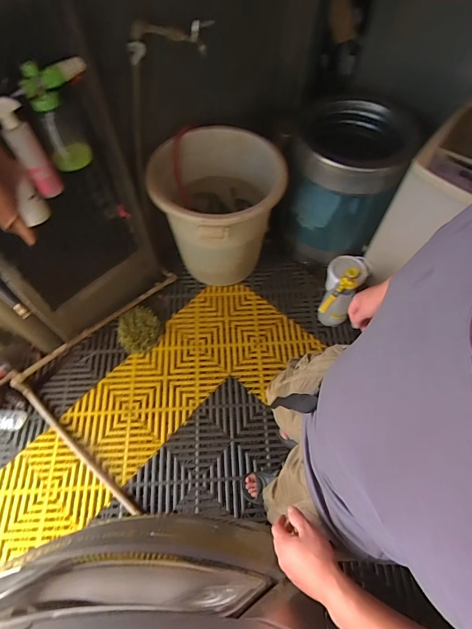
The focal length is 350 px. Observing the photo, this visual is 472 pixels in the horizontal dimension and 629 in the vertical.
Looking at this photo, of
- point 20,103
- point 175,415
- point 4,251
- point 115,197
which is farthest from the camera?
point 175,415

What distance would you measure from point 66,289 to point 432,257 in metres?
1.383

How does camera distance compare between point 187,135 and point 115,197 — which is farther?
point 187,135

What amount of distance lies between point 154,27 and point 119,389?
53.34 inches

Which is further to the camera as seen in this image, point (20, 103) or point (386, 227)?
point (386, 227)

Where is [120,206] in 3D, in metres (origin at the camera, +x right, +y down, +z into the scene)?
(-0.438, -0.408, 1.331)

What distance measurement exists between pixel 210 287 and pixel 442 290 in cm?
154.7

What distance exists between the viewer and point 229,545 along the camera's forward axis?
0.656 m

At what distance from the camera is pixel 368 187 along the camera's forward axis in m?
1.355

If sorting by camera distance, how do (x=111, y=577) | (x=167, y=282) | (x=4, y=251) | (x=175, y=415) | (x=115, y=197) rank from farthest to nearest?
(x=167, y=282) > (x=175, y=415) > (x=115, y=197) > (x=4, y=251) > (x=111, y=577)

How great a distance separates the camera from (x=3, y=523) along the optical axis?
126.3cm

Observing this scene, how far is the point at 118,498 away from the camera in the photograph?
129.9cm

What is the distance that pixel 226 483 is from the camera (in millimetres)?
1326

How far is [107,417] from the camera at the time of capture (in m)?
1.449

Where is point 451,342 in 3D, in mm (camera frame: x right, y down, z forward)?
(144, 19, 235)

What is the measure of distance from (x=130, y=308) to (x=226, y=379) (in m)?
0.579

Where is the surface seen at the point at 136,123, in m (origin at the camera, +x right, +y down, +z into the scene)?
(-0.432, -0.830, 1.524)

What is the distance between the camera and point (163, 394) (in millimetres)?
1507

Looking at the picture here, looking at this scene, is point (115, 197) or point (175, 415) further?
point (175, 415)

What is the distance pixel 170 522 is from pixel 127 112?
4.851 ft

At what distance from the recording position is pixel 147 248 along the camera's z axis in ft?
5.179

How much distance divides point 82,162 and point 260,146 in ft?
2.660

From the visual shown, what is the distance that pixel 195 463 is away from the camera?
1.365m
